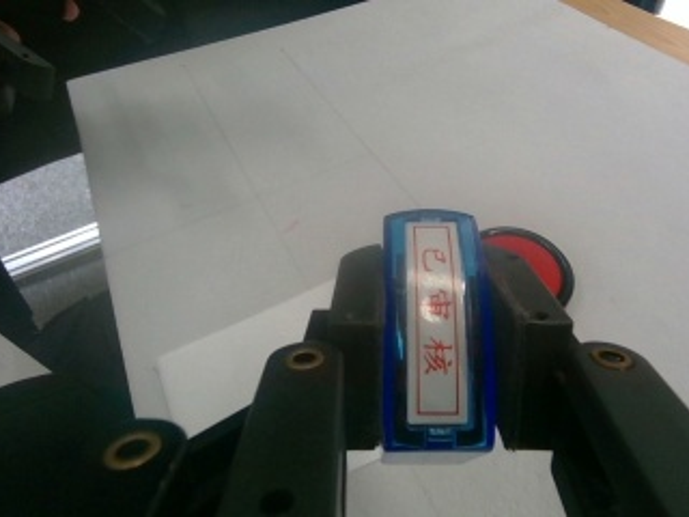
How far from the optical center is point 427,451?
0.268 feet

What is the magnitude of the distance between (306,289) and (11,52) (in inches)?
9.70

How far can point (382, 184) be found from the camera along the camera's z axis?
0.334 metres

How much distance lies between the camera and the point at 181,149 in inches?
15.23

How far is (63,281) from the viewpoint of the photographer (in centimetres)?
125.5

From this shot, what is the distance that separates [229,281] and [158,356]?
5.8 cm

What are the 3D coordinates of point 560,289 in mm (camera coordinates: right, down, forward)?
(118, 17, 246)

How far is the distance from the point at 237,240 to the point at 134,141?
15.7cm

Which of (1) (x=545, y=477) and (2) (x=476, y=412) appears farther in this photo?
(1) (x=545, y=477)

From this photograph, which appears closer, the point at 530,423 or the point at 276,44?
the point at 530,423

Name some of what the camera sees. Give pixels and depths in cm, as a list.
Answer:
- blue stamp [440, 324]: 8.6 cm

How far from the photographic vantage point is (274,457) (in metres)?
0.053

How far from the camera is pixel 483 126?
0.365 metres

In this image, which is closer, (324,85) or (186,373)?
(186,373)

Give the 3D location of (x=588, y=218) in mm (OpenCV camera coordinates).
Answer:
(159, -26, 291)

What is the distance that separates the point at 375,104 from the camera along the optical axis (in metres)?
0.399

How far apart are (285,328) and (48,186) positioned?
1549mm

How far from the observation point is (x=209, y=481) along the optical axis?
0.065m
